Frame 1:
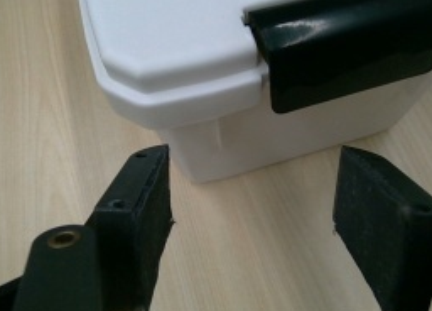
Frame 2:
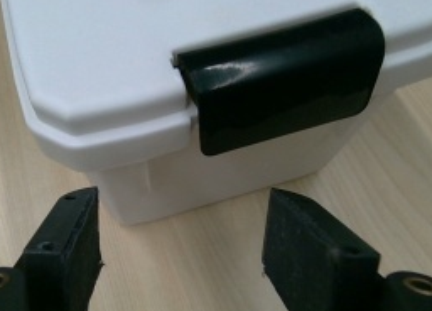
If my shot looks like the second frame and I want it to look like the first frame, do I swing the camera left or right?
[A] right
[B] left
[B]
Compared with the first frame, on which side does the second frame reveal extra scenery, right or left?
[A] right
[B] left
[A]
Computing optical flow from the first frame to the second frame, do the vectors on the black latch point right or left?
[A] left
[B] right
[A]
